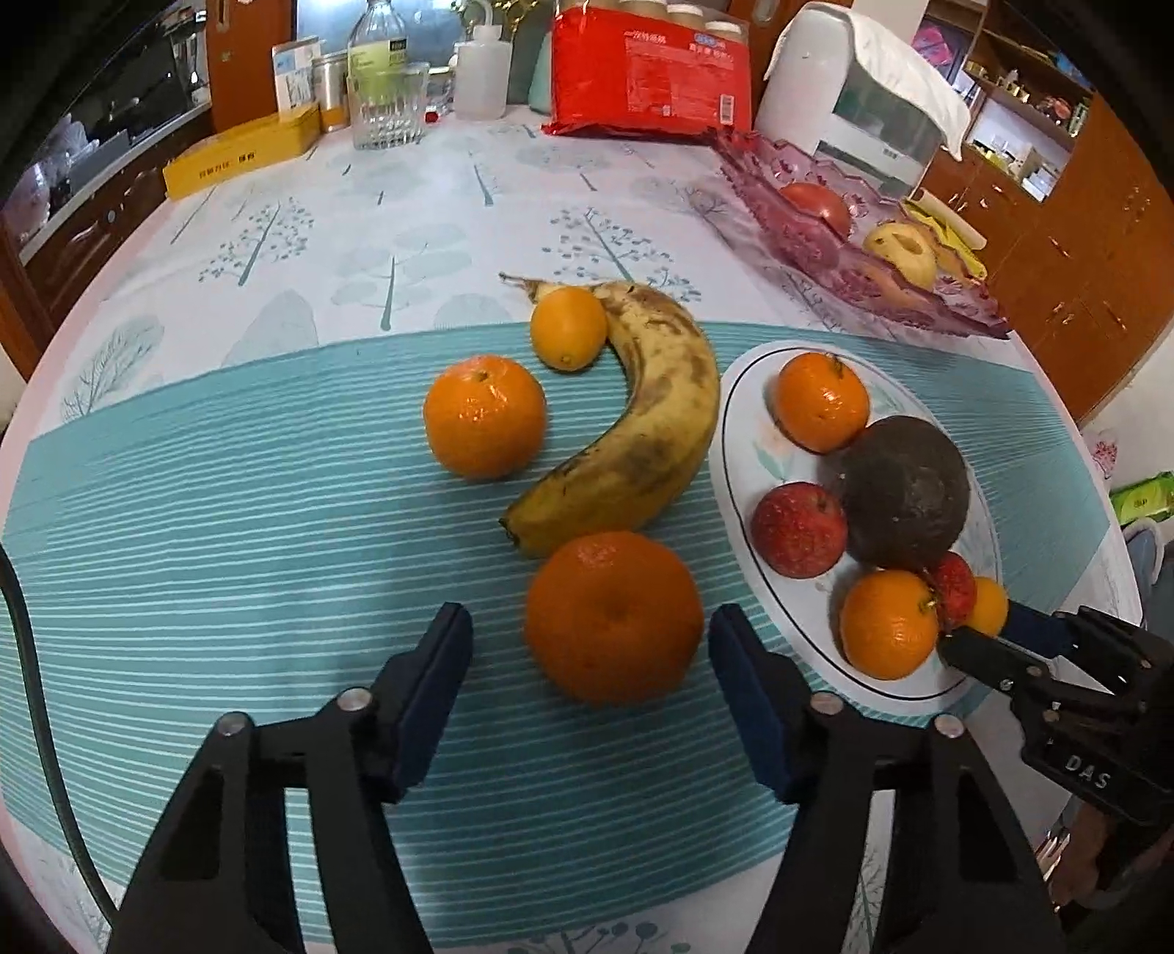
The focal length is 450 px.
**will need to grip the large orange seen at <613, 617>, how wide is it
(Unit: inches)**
1.7 in

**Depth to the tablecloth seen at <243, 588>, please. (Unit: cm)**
11.7 cm

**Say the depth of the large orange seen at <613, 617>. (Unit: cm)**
9.9 cm

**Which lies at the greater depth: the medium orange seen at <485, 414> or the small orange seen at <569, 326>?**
the small orange

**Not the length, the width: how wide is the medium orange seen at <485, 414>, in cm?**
3.8 cm

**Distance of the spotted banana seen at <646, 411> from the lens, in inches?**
5.6 in

